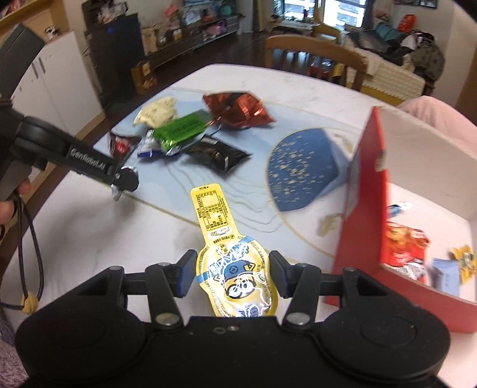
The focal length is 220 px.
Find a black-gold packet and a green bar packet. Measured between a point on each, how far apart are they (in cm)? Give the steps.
Black-gold packet: pixel (221, 156), depth: about 27.8 cm
Green bar packet: pixel (182, 128), depth: about 30.3 cm
Difference in the image plane: about 7.5 cm
Depth difference = 30.3 - 27.8 = 2.5 cm
Total distance = sqrt(difference in the image plane^2 + depth difference^2) = sqrt(7.5^2 + 2.5^2) = 7.9 cm
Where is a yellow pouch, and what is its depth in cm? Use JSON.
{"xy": [232, 267], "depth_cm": 14.1}
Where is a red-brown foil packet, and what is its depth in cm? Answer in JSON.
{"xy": [239, 109], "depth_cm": 29.7}
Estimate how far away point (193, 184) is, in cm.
28.4
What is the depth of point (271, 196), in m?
0.27
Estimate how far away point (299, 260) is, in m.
0.22
